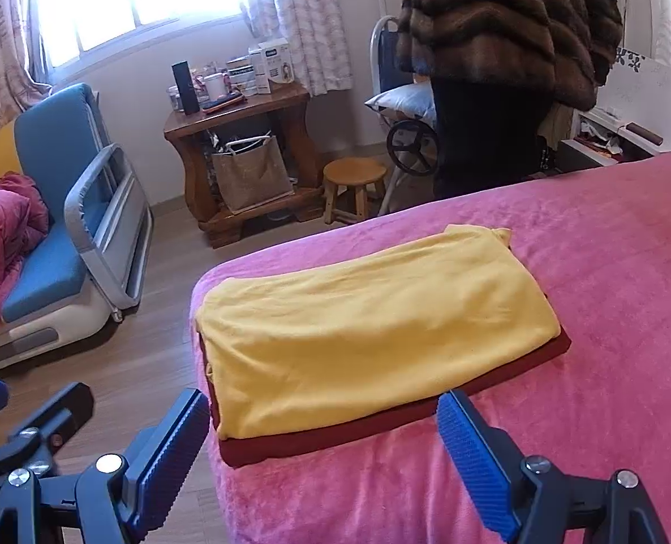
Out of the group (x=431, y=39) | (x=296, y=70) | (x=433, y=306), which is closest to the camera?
(x=433, y=306)

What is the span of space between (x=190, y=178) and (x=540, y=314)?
131.8cm

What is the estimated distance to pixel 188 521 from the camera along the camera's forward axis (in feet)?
2.172

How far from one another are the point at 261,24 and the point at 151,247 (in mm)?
1198

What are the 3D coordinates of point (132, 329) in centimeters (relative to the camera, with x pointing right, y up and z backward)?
(-77.1, -20.7, -115.0)

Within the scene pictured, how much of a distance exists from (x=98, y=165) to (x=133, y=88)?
21.02 inches

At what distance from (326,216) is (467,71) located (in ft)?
3.067

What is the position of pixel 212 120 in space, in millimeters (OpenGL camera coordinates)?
(-450, 573, -1158)

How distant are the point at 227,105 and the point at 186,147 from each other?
0.769ft

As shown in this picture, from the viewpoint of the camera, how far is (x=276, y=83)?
1.308m

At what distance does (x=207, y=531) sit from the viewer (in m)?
0.643

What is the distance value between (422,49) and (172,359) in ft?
3.829

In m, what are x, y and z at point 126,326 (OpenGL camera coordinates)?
(-0.809, -0.199, -1.165)

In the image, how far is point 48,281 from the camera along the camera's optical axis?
92.2 centimetres

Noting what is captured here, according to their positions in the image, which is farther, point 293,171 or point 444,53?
point 293,171

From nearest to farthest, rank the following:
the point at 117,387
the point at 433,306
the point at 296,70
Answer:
the point at 433,306 < the point at 117,387 < the point at 296,70

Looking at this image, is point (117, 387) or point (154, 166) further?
point (154, 166)

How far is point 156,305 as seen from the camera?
4.046 ft

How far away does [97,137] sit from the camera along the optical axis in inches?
50.61

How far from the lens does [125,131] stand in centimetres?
147.9

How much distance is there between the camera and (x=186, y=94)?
1.207m

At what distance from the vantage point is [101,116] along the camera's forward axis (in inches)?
53.90
